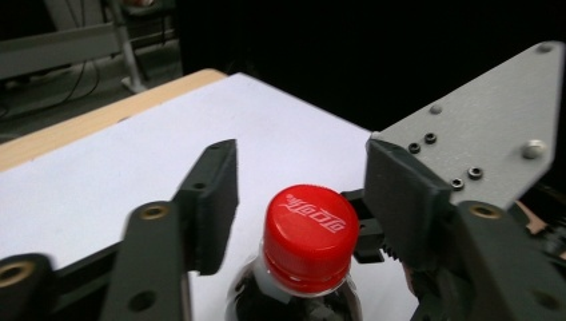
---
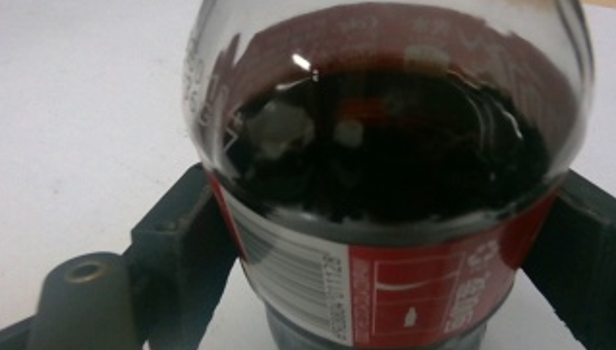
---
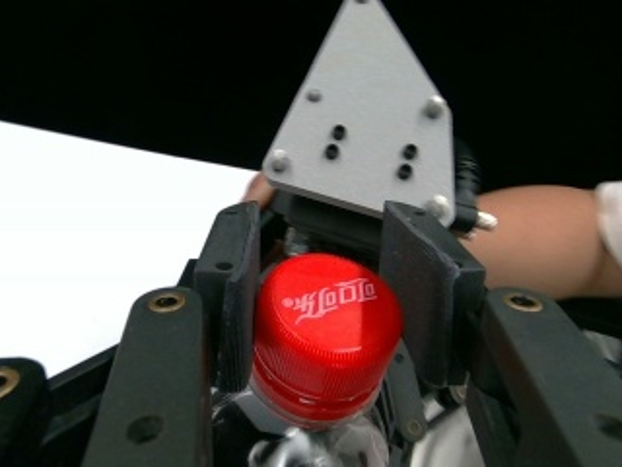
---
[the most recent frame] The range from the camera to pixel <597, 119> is 87.6 cm.
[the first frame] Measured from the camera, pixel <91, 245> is 30.5 cm away.
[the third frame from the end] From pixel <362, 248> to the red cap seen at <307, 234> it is 8.1 cm.
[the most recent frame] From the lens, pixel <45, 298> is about 32.9 cm away.
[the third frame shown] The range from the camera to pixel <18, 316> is 31.3 cm.
